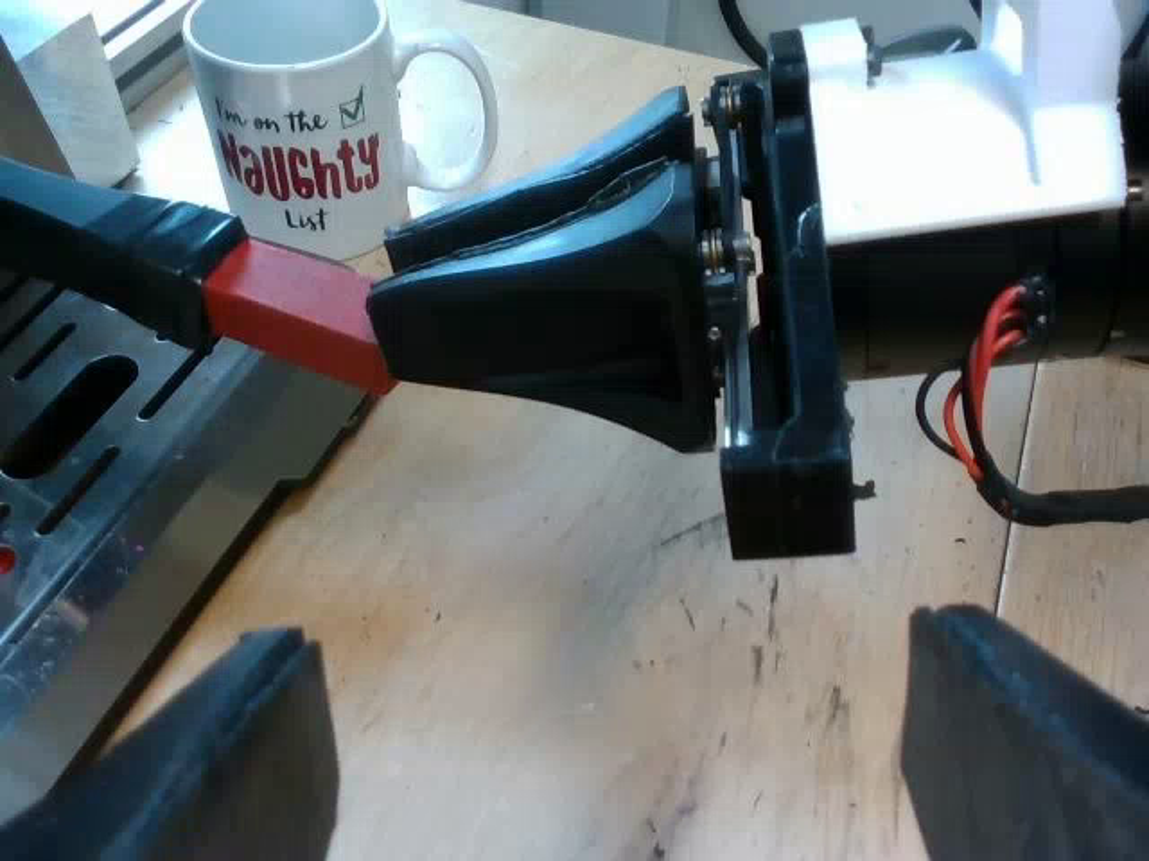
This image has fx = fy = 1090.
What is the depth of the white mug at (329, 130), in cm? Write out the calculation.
Real span ~ 12.1 cm
Edge pixels: (209, 130), (496, 130)
Span in the image = 496 - 209 = 287 px
Distance = focal length * real span / span in the image = 1090 * 12.1 / 287 = 46.0 cm
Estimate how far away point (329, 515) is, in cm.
39.4
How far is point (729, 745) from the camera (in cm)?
34.0
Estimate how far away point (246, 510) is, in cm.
35.7
